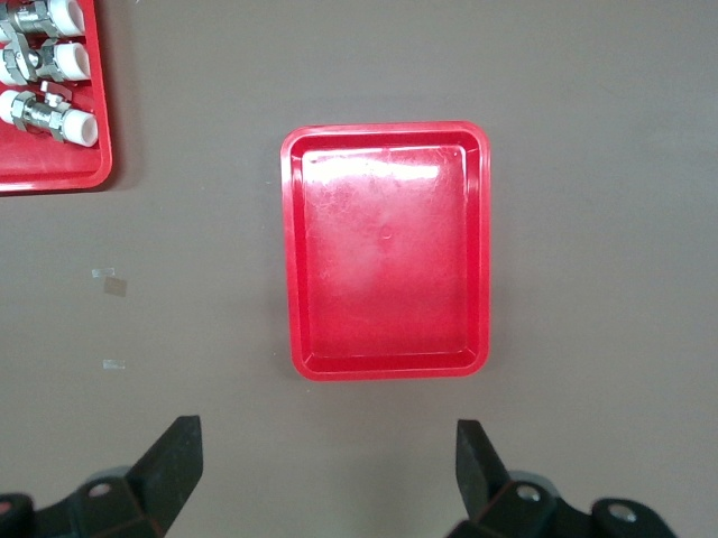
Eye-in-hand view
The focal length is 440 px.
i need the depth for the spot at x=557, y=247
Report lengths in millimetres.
About 589mm
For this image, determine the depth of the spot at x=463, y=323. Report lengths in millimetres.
About 600mm
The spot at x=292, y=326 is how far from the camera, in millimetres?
About 573mm
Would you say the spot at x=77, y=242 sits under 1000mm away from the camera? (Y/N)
Y
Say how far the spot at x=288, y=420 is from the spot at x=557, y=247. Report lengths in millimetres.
About 447mm
